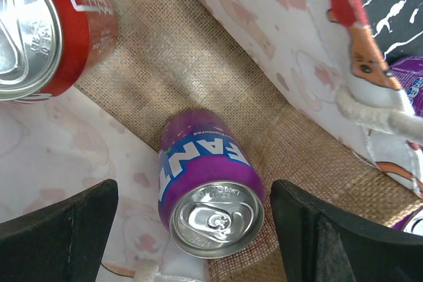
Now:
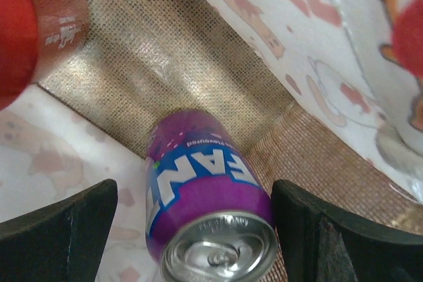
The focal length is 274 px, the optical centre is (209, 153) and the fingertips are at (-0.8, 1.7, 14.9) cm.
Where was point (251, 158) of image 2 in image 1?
[250, 152]
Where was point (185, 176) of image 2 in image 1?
[191, 155]
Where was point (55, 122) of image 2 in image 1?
[87, 113]
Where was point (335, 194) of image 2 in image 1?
[311, 168]
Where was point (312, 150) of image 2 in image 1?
[297, 137]
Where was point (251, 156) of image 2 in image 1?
[249, 151]
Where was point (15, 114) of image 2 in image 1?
[59, 103]
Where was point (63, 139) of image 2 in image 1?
[93, 127]
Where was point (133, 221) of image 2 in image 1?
[148, 199]
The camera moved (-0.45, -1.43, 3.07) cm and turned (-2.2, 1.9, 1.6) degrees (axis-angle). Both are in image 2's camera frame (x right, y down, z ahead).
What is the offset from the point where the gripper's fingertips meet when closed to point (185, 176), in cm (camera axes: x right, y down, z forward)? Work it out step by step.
In image 1: (191, 155)
Lens distortion: small
Corrected for the turn = (191, 155) rotated by (2.2, -1.9, -1.6) degrees = (182, 145)
Parallax in y = 145 - 176 = -31 px
Pixels from centre = 145 - 153 = -8 px
Depth = (focal length * move down - pixels from centre * move ahead) / parallax = (274 * (-1.43) - (-8) * 3.07) / (-31) = (-391.82 - (-24.56)) / (-31) = -367.26 / (-31) = 11.8 cm
Right of the camera = (x - centre x) * depth / focal length = (185 - 209) * 11.8 / 274 = -1.0 cm
Down from the camera = (y - centre y) * depth / focal length = (176 - 153) * 11.8 / 274 = 1.0 cm
From the fingertips = (right, down, depth) - fingertips = (-1.0, 1.0, 11.8) - (-0.8, 1.7, 14.9) = (-0.2, -0.7, -3.1) cm
If I closed now, would that point be between the fingertips? no
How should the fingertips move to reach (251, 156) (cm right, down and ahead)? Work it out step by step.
In image 1: (249, 151)
Lens distortion: small
Corrected for the turn = (249, 151) rotated by (2.2, -1.9, -1.6) degrees = (240, 140)
Parallax in y = 140 - 156 = -16 px
Pixels from centre = 140 - 153 = -13 px
Depth = (focal length * move down - pixels from centre * move ahead) / parallax = (274 * (-1.43) - (-13) * 3.07) / (-16) = (-391.82 - (-39.91)) / (-16) = -351.91 / (-16) = 22.0 cm
Right of the camera = (x - centre x) * depth / focal length = (251 - 209) * 22.0 / 274 = 3.4 cm
Down from the camera = (y - centre y) * depth / focal length = (156 - 153) * 22.0 / 274 = 0.2 cm
From the fingertips = (right, down, depth) - fingertips = (3.4, 0.2, 22.0) - (-0.8, 1.7, 14.9) = (4.2, -1.5, 7.1) cm
If I closed now, would that point be between the fingertips? no
